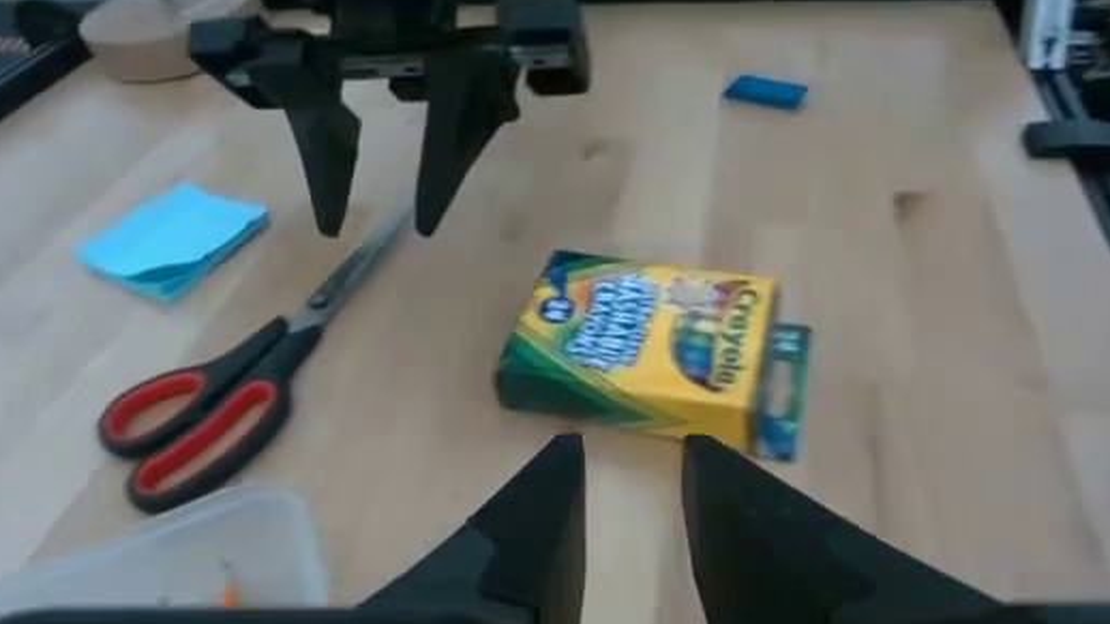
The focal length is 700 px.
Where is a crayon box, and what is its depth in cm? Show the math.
Location: (646, 342)
Edges: (519, 318), (807, 376)
Apparent size = sqrt((807 - 519)^2 + (376 - 318)^2) = 294 px
True size ≈ 11.9 cm
Distance = focal length * true size / apparent size = 700 * 11.9 / 294 = 28.3 cm
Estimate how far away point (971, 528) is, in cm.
23.1
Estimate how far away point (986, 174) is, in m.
0.362
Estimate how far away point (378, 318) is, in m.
0.331
